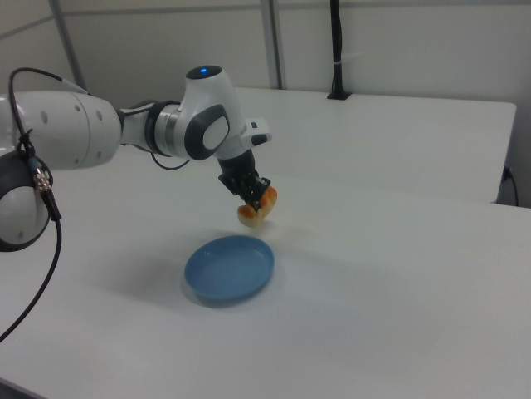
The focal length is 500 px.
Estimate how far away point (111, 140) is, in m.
0.72
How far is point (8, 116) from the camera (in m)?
0.62
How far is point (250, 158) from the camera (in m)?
1.05
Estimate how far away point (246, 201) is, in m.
1.14
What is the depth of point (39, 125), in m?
0.63
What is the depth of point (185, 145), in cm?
88.7
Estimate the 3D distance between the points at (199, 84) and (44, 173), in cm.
36.9
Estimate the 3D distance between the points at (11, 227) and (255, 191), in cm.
62.4
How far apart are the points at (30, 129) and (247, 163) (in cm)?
49.1
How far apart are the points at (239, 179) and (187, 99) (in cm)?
25.0
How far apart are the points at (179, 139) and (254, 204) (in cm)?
30.7
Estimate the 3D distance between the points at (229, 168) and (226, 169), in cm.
0.8
